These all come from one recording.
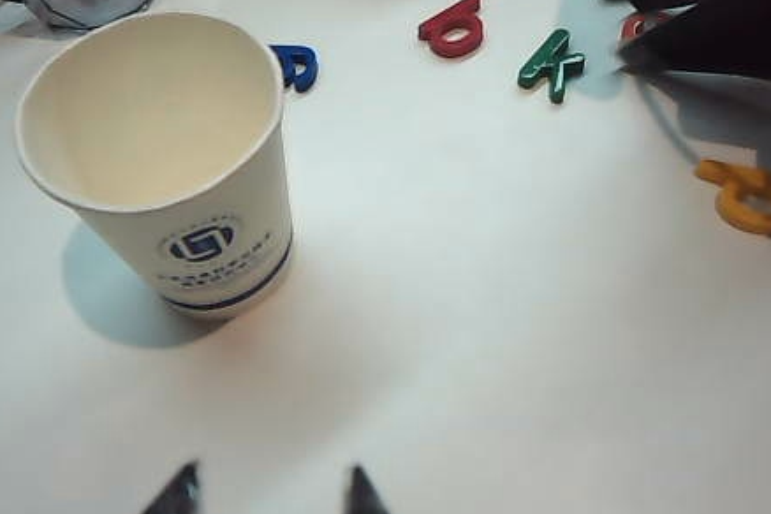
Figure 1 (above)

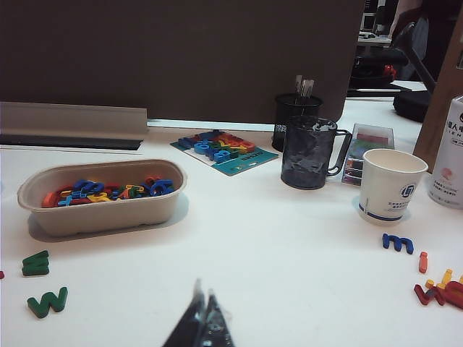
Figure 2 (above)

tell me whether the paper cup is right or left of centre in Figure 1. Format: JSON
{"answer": "left"}
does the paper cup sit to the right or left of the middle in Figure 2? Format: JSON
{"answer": "right"}
